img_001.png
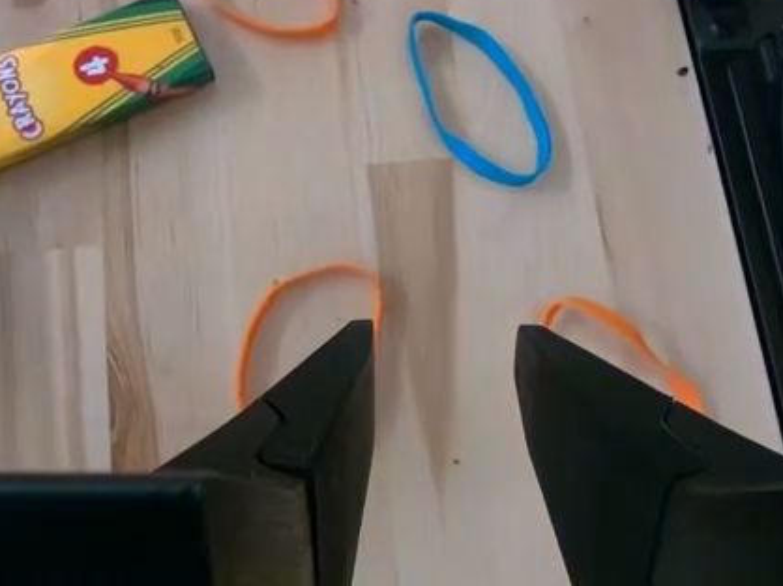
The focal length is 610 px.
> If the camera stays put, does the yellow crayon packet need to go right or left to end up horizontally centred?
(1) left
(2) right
2
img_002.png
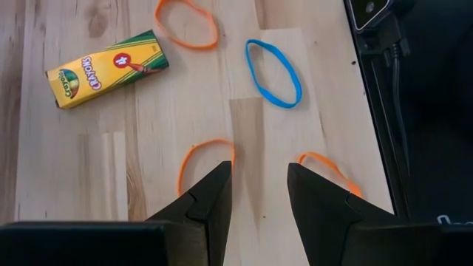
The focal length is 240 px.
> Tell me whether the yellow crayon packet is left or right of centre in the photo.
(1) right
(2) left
2
